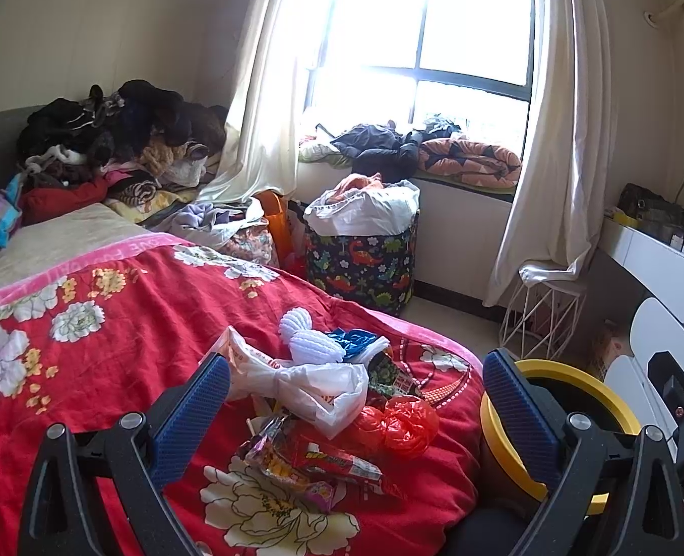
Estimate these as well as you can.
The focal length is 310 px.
measured depth of pixel (103, 231) = 0.8 m
true distance the red floral quilt at (101, 355) to pixel (467, 338) = 1.4 m
the red floral quilt at (101, 355) observed depth = 0.3 m
which farther pixel (110, 236) or pixel (368, 208) = pixel (368, 208)
